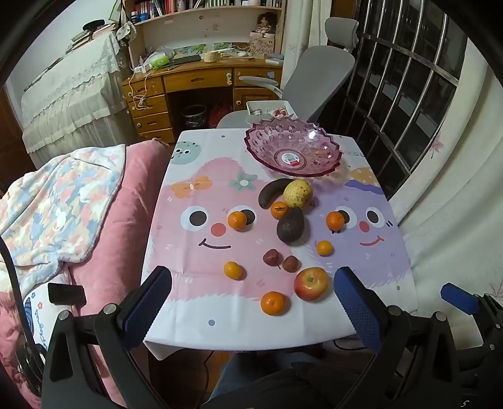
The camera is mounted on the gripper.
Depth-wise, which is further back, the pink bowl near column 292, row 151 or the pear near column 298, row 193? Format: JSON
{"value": "pink bowl"}
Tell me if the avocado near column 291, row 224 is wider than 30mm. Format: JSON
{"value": true}
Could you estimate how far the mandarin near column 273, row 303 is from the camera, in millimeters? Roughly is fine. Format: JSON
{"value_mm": 314}
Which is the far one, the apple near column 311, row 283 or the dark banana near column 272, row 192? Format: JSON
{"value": "dark banana"}
